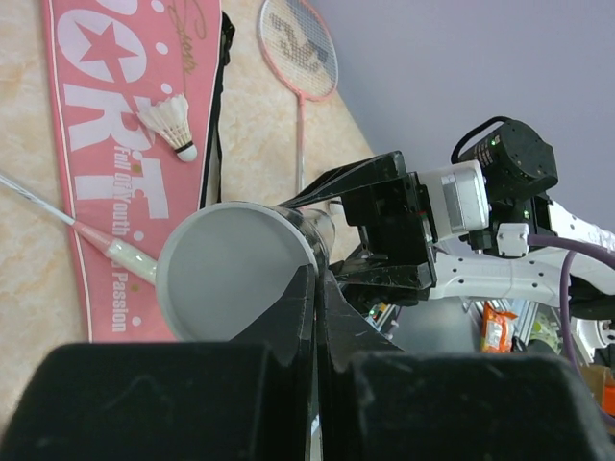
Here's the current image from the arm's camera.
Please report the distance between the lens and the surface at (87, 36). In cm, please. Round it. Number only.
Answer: 47
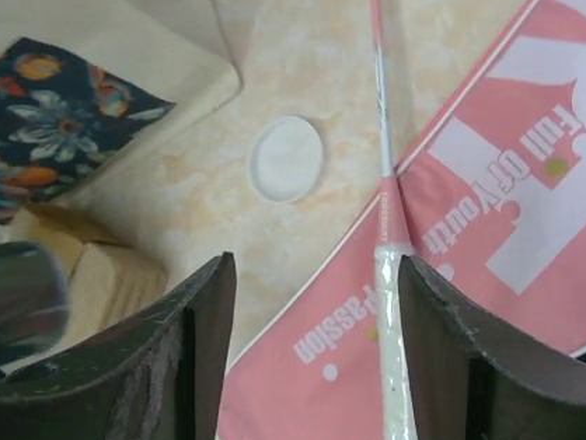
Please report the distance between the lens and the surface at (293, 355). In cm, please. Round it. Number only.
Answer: 37
